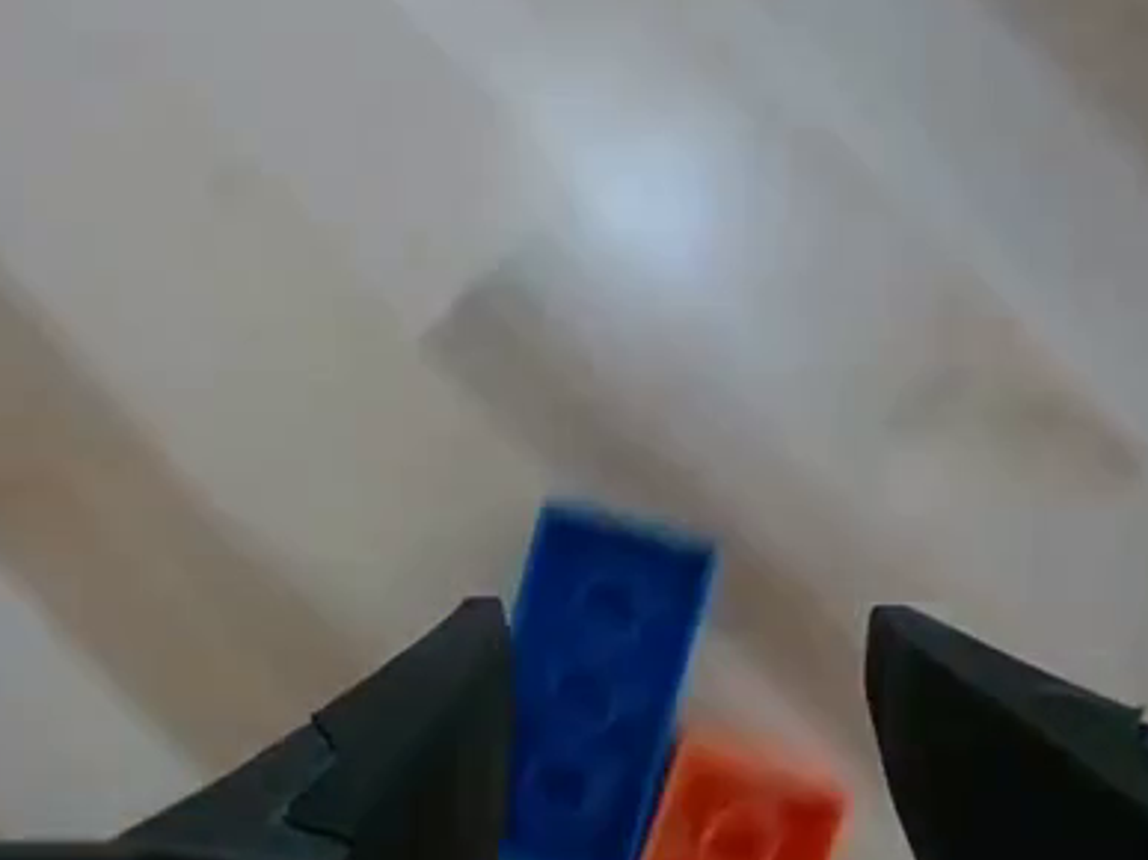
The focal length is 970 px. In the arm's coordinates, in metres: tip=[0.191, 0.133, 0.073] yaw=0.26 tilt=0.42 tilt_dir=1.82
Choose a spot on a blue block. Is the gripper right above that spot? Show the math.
Blue block: pixel (609, 701)
Going straight down, the gripper lands at: (668, 605)
Error right in the image ≈ -0.009 m
Error up in the image ≈ -0.016 m
Image right, in the arm's axes = (cos(yaw), sin(yaw)) = (cos(0.26), sin(0.26)) = (0.966, 0.257)
Image up, in the arm's axes = (-sin(yaw), cos(yaw)) = (-0.257, 0.966)
Move = error right × image right + error up × image up = -0.009 × (0.966, 0.257) + (-0.016) × (-0.257, 0.966) = (-0.005, -0.018) m
Goal = tip + move = (0.191, 0.133) + (-0.005, -0.018) = (0.186, 0.115) m
Length of the move = √((-0.005)² + (-0.018)²) = 0.019 m
Lined up (within 0.02 m)? 0.019 < 0.02, so yes
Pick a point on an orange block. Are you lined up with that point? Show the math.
Orange block: pixel (743, 834)
Going straight down, the gripper lands at: (668, 605)
Error right in the image ≈ 0.013 m
Error up in the image ≈ -0.040 m
Image right, in the arm's axes = (cos(yaw), sin(yaw)) = (cos(0.26), sin(0.26)) = (0.966, 0.257)
Image up, in the arm's axes = (-sin(yaw), cos(yaw)) = (-0.257, 0.966)
Move = error right × image right + error up × image up = 0.013 × (0.966, 0.257) + (-0.040) × (-0.257, 0.966) = (0.023, -0.035) m
Goal = tip + move = (0.191, 0.133) + (0.023, -0.035) = (0.214, 0.098) m
Length of the move = √(0.023² + (-0.035)²) = 0.042 m
Lined up (within 0.02 m)? 0.042 ≥ 0.02, so no
